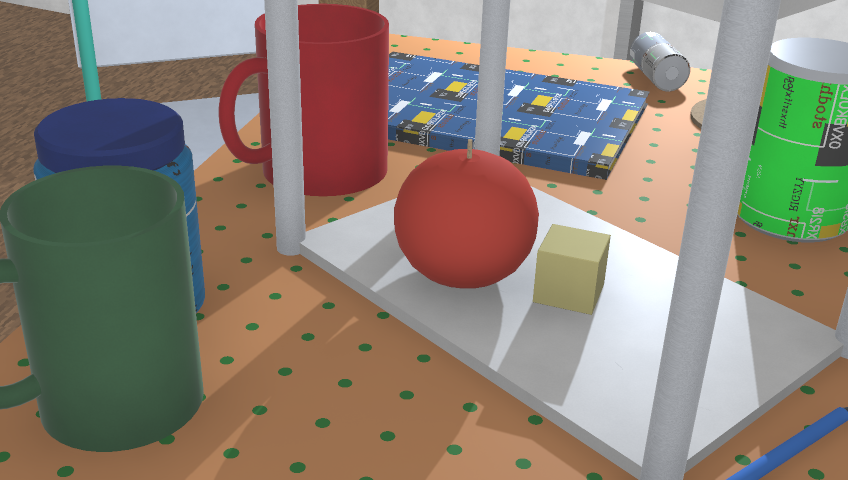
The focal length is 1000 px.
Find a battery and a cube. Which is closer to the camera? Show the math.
Battery: at (660, 61), depth ≈ 83.3 cm
Cube: at (571, 268), depth ≈ 52.1 cm
Compare the depths: 52.1 < 83.3
Answer: cube
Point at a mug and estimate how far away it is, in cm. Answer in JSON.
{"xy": [327, 99], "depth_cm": 62.6}
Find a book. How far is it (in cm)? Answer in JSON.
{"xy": [531, 114], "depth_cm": 76.4}
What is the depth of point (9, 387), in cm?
42.9
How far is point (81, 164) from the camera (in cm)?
45.7
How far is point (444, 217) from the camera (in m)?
0.507
